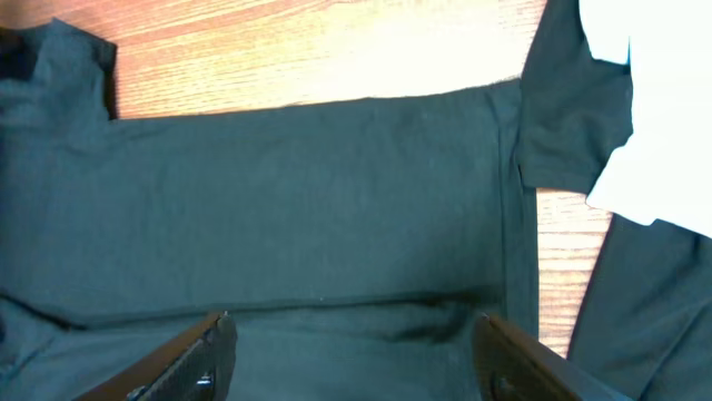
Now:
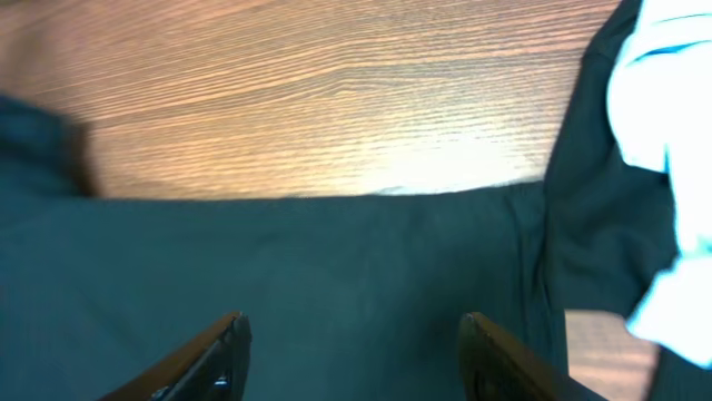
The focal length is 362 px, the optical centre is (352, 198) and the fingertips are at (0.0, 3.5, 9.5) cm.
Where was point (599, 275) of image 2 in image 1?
[565, 156]
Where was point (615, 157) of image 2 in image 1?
[584, 52]
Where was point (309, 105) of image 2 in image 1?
[305, 19]
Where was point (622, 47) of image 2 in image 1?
out of view
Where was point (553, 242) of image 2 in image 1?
[525, 129]
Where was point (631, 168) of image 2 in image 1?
[597, 61]
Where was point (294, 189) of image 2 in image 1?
[292, 100]
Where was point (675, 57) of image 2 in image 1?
out of view
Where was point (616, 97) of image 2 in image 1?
out of view
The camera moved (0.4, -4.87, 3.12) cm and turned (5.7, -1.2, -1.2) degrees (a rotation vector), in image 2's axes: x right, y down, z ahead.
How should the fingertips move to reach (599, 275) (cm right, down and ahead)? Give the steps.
In image 1: (565, 156)
Lens distortion: small
Without the rotation = (565, 156) rotated by (-5.7, 1.2, 1.2) degrees = (574, 196)
Disparity in y = 196 - 275 = -79 px
Pixels from centre = 196 - 198 = -2 px
Depth = (focal length * move down - pixels from centre * move ahead) / disparity = (362 * (-4.87) - (-2) * 3.12) / (-79) = (-1762.94 - (-6.24)) / (-79) = -1756.7 / (-79) = 22.2 cm
Right of the camera ~ 15.3 cm
Down from the camera ~ 4.8 cm
From the fingertips = (right, down, depth) - fingertips = (15.3, 4.8, 22.2) - (0.0, 3.5, 9.5) = (15.3, 1.3, 12.7) cm
Between the fingers? no
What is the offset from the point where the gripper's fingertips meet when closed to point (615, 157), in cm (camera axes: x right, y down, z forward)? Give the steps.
In image 1: (584, 52)
Lens distortion: small
Without the rotation = (584, 52) rotated by (-5.7, 1.2, 1.2) degrees = (589, 96)
Disparity in y = 96 - 157 = -61 px
Pixels from centre = 96 - 198 = -102 px
Depth = (focal length * move down - pixels from centre * move ahead) / disparity = (362 * (-4.87) - (-102) * 3.12) / (-61) = (-1762.94 - (-318.24)) / (-61) = -1444.7 / (-61) = 23.7 cm
Right of the camera ~ 17.5 cm
Down from the camera ~ -2.7 cm
From the fingertips = (right, down, depth) - fingertips = (17.5, -2.7, 23.7) - (0.0, 3.5, 9.5) = (17.5, -6.2, 14.2) cm
Between the fingers? no
